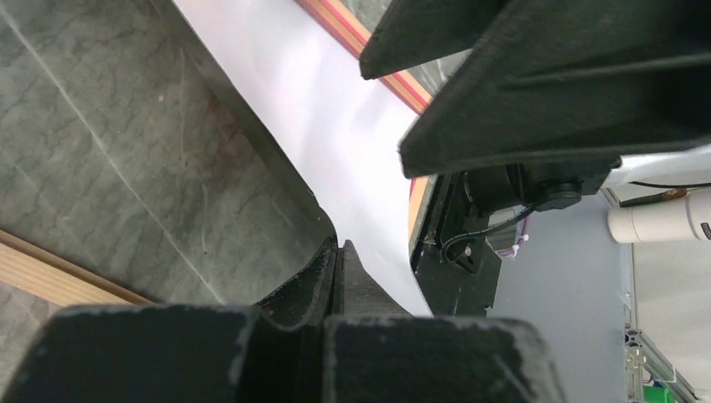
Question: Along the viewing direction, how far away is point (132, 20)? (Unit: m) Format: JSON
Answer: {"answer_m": 0.248}

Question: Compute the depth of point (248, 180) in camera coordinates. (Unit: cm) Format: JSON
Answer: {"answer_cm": 27.3}

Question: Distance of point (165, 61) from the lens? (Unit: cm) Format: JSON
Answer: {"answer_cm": 25.5}

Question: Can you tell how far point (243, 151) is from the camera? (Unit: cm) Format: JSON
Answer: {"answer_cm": 27.6}

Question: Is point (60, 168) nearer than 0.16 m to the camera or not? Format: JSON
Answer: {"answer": false}

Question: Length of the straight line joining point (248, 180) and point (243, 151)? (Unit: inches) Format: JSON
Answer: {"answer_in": 0.9}

